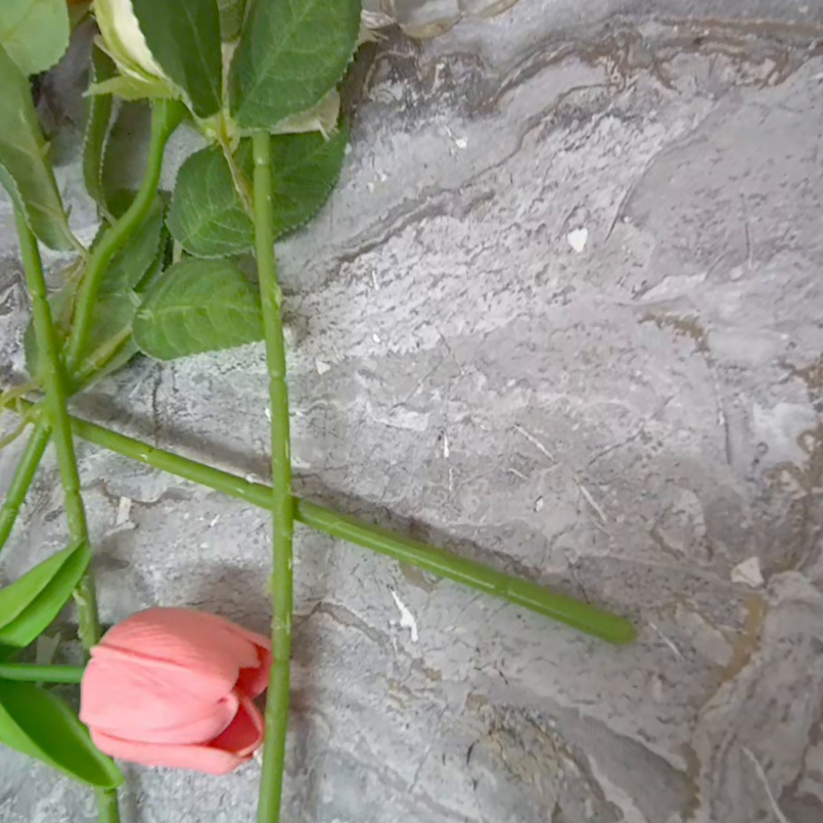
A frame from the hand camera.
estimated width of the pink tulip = 1.7 in
